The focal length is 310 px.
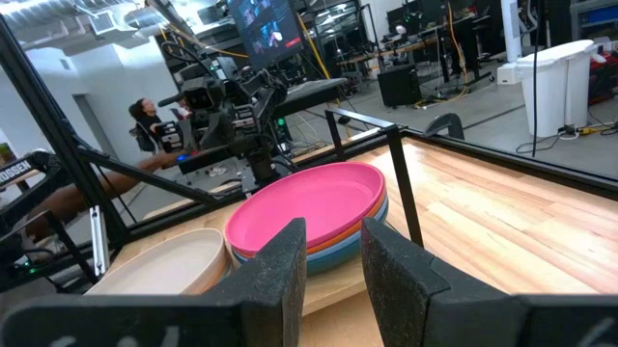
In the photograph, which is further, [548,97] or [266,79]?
[548,97]

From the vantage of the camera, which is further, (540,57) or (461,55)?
(461,55)

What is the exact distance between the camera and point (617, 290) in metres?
0.255

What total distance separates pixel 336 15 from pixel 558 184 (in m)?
4.494

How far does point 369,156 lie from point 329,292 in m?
0.493

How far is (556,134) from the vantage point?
7.513 ft

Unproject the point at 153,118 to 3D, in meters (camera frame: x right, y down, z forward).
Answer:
(-0.279, -0.103, 0.561)

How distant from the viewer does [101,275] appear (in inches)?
24.19

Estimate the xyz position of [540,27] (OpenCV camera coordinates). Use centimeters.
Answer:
(270.9, -172.3, 360.8)

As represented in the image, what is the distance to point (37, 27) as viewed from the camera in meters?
3.255

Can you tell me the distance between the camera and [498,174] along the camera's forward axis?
19.03 inches

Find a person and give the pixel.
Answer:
(150, 120)

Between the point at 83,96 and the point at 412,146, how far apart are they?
4641 millimetres

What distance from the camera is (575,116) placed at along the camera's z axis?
224.5 cm

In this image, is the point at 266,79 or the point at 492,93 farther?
the point at 492,93

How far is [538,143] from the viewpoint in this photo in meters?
2.294

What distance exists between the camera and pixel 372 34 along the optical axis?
4397 mm

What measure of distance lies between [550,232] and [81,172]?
2.665ft
